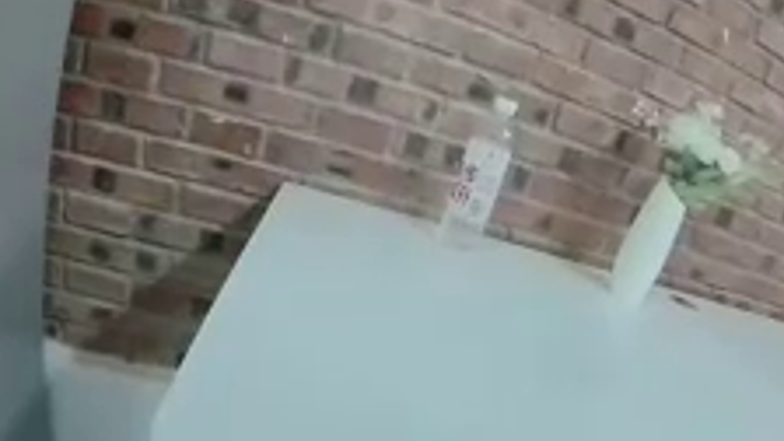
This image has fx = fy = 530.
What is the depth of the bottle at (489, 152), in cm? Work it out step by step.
Physical size ≈ 20.9 cm
Edges: (455, 239), (511, 99)
Apparent size = √((511 − 455)² + (239 − 99)²) = 151 px
Distance = focal length × physical size / apparent size = 530 × 20.9 / 151 = 73.4 cm
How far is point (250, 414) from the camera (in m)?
0.310
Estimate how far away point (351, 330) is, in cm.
45.5
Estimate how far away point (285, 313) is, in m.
0.439
